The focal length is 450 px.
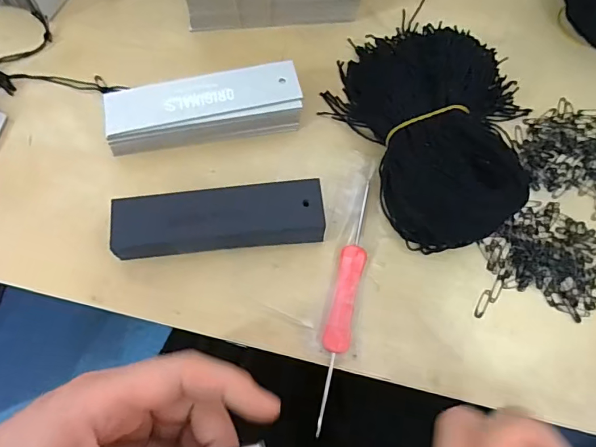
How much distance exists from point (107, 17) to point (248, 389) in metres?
0.304

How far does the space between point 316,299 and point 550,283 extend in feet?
0.478

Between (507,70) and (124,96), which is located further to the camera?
(507,70)

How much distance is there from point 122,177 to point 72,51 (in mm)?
114

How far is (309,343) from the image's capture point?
0.265 meters

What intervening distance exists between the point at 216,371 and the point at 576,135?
0.293 meters

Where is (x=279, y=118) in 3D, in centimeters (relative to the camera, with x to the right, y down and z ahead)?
(-1.2, -7.1, 30.0)

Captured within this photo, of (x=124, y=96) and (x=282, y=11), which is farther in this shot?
(x=282, y=11)

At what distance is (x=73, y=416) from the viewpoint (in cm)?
18.2

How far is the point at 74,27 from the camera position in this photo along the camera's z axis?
340mm

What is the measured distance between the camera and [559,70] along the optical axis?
0.337m

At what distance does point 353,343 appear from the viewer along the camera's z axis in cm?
26.5

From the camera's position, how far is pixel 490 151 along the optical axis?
26.5 cm

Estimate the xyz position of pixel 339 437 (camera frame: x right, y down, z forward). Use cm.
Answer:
(4.0, 20.6, 43.0)

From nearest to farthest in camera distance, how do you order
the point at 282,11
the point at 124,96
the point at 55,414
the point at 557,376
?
the point at 55,414 < the point at 557,376 < the point at 124,96 < the point at 282,11

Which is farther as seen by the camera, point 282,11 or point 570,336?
point 282,11

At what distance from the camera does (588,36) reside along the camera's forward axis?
34.9cm

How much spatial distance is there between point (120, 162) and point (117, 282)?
3.29 inches

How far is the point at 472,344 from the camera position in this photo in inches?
10.49

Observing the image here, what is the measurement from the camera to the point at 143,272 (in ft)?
0.910

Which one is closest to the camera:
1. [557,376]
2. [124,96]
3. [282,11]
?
[557,376]

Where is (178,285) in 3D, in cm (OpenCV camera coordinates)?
(-7.3, 3.8, 27.4)

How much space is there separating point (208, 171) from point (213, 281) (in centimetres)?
7.6
